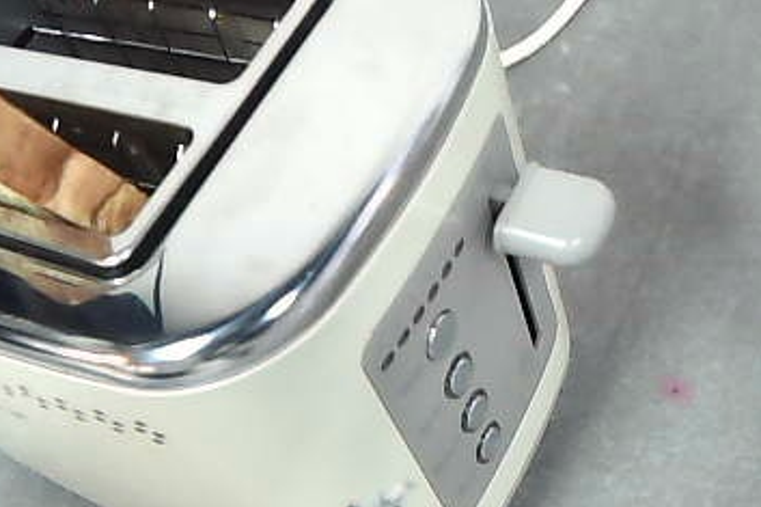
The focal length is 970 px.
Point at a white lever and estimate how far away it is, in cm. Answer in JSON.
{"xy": [557, 216], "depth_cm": 25.7}
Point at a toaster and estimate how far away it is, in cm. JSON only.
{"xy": [322, 331], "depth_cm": 21.7}
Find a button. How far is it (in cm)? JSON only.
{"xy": [462, 372], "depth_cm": 27.4}
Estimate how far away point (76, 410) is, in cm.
25.0
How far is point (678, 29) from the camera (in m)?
0.465
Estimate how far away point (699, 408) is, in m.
0.361
